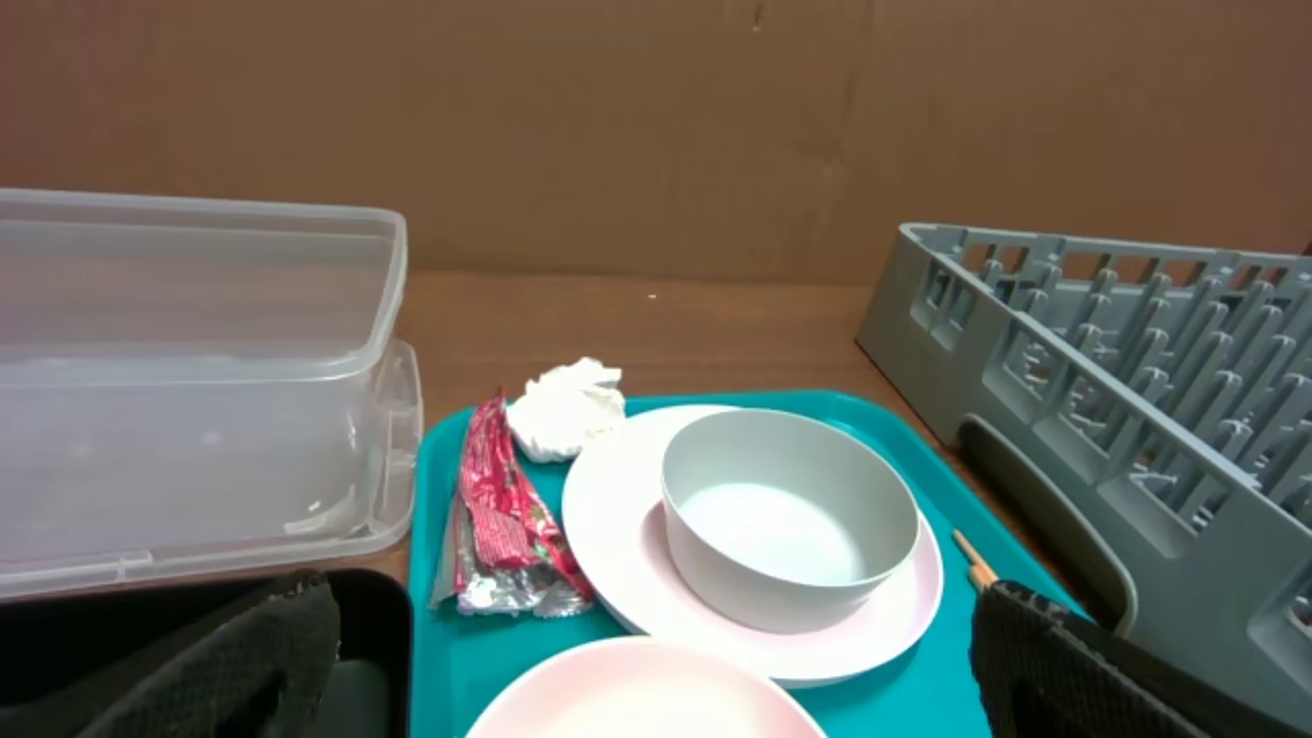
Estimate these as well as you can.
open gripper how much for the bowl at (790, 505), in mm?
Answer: Approximately 114 millimetres.
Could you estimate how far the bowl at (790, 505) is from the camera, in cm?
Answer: 36.1 centimetres, roughly.
